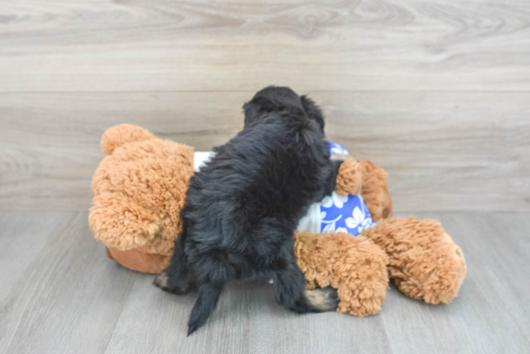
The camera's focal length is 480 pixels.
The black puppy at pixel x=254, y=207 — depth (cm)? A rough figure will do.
50
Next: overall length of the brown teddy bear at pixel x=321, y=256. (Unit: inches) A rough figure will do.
17
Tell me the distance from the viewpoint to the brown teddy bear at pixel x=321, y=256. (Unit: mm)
556
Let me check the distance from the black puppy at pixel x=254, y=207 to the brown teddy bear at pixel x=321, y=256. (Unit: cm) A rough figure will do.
11
